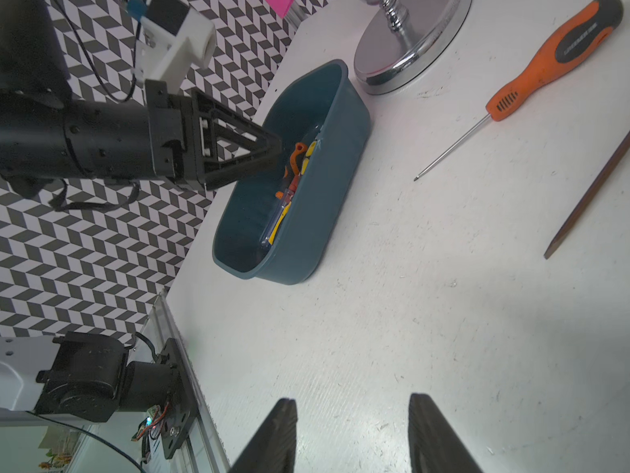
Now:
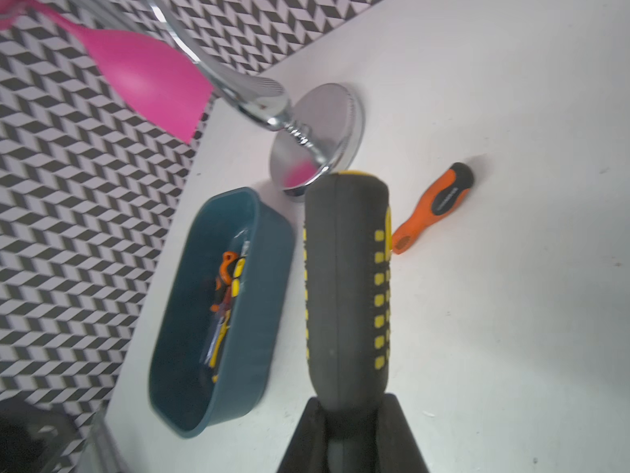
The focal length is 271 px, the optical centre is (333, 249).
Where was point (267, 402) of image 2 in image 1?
[319, 276]
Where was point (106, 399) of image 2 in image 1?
[168, 286]
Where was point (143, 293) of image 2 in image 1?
[210, 200]
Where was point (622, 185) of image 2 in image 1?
out of view
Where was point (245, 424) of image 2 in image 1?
[294, 296]
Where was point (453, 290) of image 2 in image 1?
[566, 146]
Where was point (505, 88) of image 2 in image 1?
out of view
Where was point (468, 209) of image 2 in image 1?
[602, 60]
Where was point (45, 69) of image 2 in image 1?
out of view
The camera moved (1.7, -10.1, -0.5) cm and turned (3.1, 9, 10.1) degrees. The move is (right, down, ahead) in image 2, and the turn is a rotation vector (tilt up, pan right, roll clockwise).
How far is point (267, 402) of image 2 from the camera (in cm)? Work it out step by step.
Same point in image 1: (319, 276)
Lens distortion: small, but non-square pixels can throw off triangulation
Depth by eye ≈ 27.9 cm
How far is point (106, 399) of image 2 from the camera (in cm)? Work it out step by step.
Same point in image 1: (168, 286)
Lens distortion: small, but non-square pixels can throw off triangulation
Depth by eye ≈ 54.3 cm
